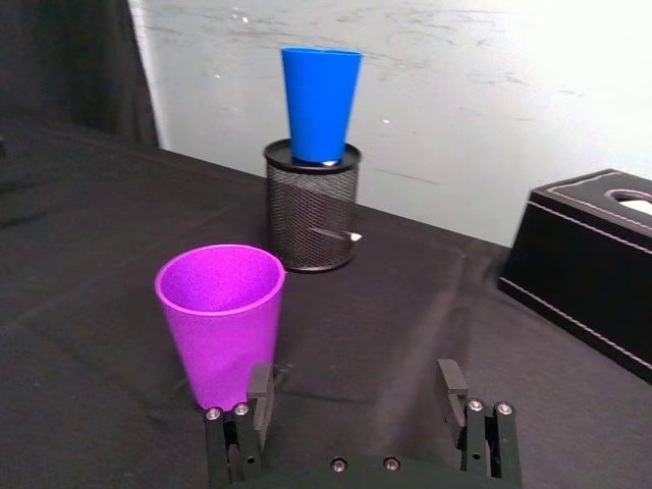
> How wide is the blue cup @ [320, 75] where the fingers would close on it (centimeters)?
4.9 cm
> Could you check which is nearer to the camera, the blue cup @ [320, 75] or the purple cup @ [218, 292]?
the purple cup
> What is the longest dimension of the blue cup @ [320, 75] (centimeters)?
8.3 cm
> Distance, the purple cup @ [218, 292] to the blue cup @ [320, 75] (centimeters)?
17.0 cm
